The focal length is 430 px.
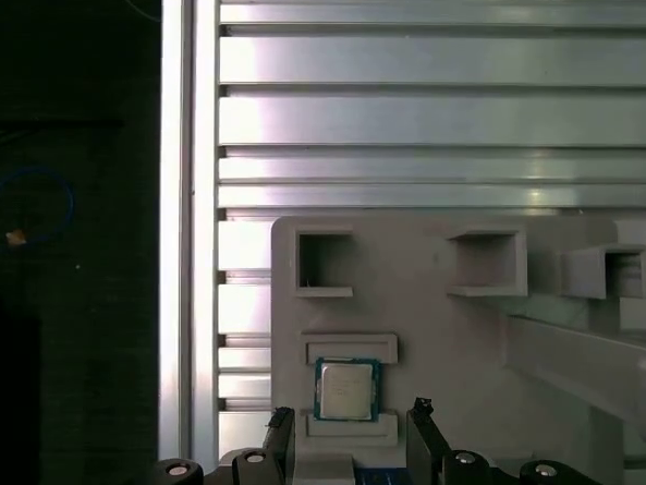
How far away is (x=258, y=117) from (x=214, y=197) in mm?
59

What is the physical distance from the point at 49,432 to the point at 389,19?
1.28m

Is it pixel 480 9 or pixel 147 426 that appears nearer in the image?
pixel 480 9

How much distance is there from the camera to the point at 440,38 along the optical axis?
0.28 m

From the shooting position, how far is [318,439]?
9.89 inches

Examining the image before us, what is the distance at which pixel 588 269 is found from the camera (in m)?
0.24

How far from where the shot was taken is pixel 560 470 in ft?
0.34

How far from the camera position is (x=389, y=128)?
11.01 inches

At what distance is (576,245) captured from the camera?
0.881 feet

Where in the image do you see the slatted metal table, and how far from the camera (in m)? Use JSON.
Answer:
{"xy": [436, 108], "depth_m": 0.281}

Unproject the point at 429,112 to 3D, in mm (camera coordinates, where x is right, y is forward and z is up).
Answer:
(69, 281, 84)

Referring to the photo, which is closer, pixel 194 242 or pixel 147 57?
pixel 194 242

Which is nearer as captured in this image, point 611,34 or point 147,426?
point 611,34

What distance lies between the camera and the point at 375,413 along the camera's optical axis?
251 millimetres

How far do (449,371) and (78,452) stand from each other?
3.923 ft

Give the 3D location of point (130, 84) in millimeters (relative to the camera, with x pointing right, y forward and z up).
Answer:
(-514, 1157, 421)

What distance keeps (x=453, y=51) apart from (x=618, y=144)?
0.12 m

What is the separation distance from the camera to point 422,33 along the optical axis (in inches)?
11.24
